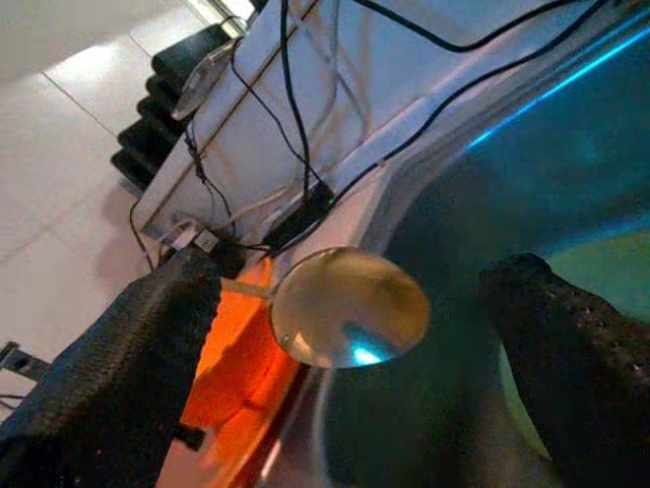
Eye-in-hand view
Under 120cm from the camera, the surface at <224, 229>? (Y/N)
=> Y
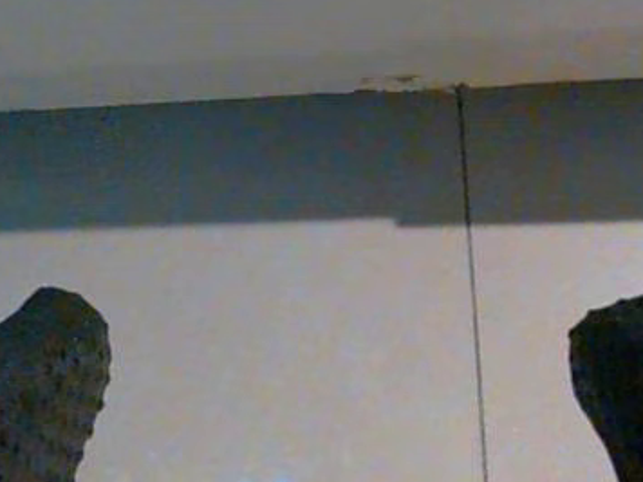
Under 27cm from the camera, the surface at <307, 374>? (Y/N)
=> N
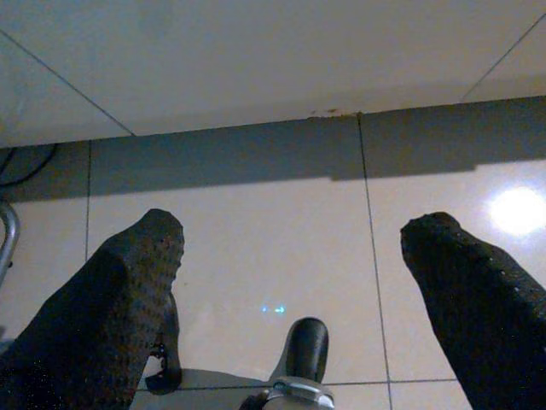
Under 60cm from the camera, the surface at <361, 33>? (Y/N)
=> Y
